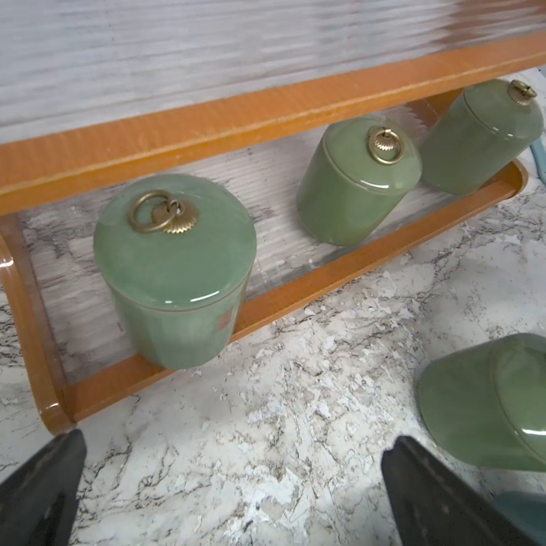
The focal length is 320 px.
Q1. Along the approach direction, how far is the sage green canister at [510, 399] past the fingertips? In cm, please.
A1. 7.2 cm

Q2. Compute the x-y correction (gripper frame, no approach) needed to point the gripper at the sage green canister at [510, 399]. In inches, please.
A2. 6.5 in right / 2.5 in down

